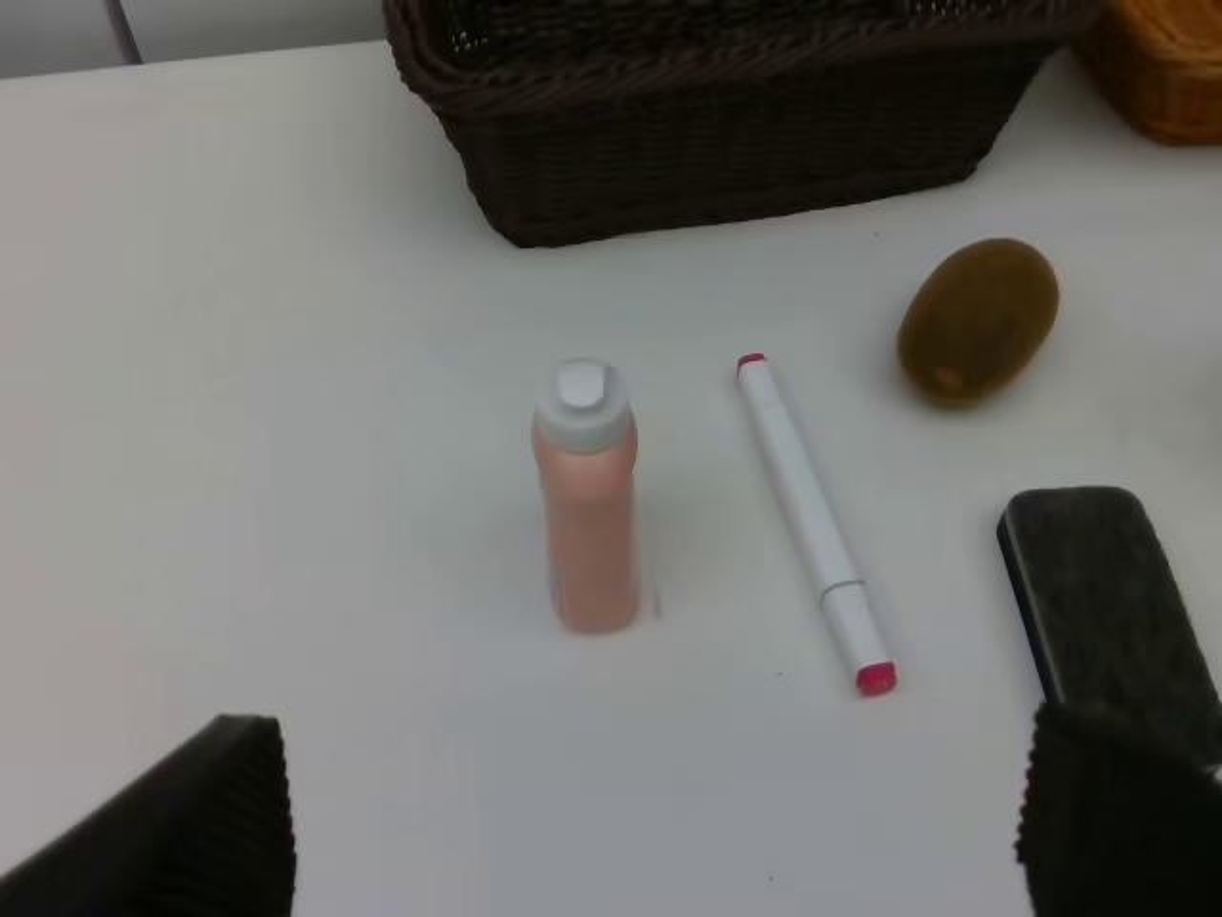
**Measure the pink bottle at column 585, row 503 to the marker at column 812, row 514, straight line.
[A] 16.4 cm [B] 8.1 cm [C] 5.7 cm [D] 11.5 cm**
[D] 11.5 cm

